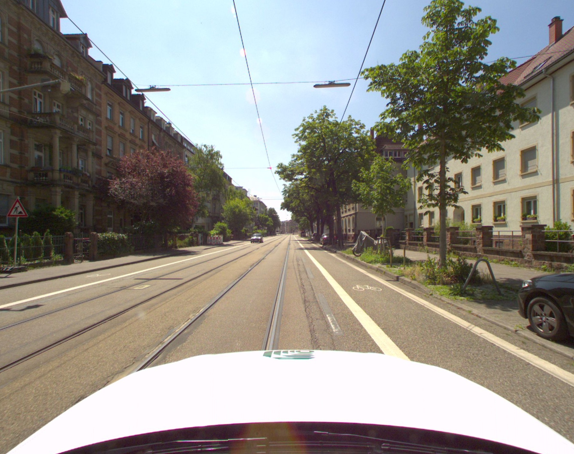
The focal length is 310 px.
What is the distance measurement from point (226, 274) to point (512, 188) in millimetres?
19972

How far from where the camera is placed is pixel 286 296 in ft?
25.1

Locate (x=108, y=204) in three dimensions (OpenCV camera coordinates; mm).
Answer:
(-13963, -1750, 24394)

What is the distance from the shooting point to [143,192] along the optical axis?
2387 cm

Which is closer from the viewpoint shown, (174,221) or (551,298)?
(551,298)

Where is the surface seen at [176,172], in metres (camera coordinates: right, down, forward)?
(-9.77, -4.73, 27.63)

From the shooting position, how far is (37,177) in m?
20.7

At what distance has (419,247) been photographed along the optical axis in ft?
68.9

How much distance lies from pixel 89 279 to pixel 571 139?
2332 cm

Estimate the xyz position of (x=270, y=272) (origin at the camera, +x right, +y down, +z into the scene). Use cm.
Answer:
(-68, 176, 1218)

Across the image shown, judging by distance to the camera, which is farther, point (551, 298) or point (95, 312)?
point (95, 312)

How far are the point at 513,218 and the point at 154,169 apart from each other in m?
26.4

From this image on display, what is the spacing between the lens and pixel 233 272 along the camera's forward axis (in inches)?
489

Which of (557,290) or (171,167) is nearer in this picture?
(557,290)

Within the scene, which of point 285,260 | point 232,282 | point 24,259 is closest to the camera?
point 232,282

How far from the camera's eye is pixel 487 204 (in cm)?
2360

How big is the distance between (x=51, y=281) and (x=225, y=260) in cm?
875

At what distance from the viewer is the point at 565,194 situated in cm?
1698

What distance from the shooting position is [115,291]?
27.2 feet

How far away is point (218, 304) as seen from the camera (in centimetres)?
674

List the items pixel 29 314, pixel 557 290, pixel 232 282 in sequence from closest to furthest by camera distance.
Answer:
pixel 557 290
pixel 29 314
pixel 232 282

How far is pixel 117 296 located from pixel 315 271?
281 inches

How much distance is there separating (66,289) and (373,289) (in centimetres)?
861
